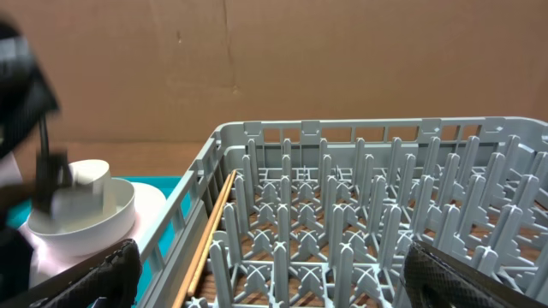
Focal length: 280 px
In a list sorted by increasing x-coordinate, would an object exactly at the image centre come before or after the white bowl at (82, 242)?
after
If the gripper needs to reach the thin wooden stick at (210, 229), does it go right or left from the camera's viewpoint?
left
